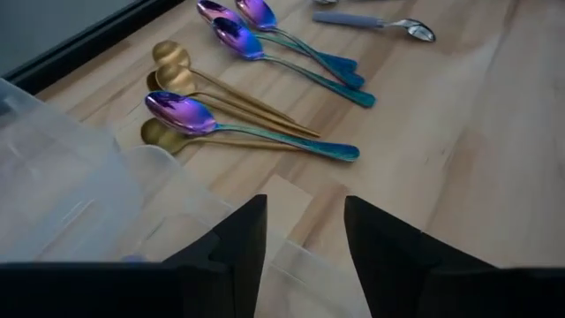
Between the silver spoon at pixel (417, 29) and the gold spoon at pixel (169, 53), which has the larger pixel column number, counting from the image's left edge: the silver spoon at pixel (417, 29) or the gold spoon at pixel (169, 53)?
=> the silver spoon
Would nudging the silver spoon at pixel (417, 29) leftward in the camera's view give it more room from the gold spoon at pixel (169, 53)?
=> no
